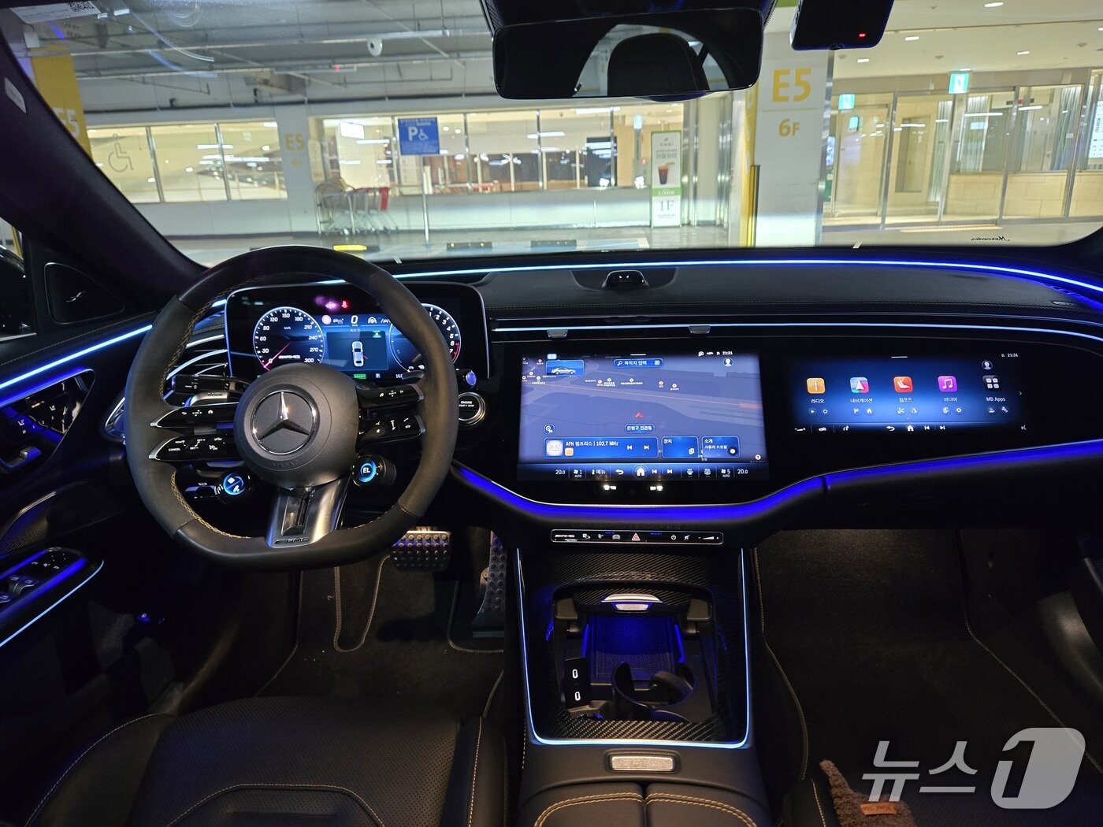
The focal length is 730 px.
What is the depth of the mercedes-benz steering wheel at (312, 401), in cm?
81.5
